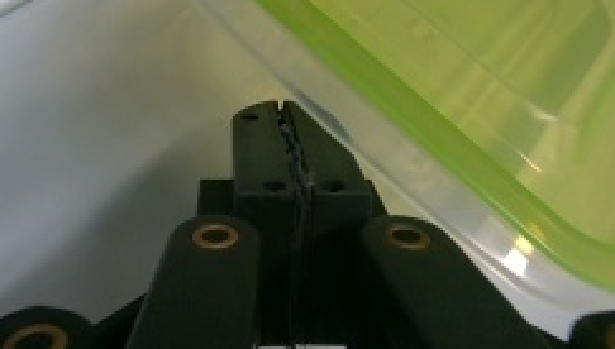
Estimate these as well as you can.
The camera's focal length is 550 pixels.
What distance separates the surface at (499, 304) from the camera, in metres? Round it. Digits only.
0.07
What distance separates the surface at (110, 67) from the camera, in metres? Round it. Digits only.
0.13
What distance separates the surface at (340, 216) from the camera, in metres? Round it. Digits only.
0.08
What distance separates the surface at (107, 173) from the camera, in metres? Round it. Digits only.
0.12
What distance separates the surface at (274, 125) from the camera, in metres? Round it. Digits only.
0.10
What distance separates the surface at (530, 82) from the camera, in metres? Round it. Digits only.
0.17
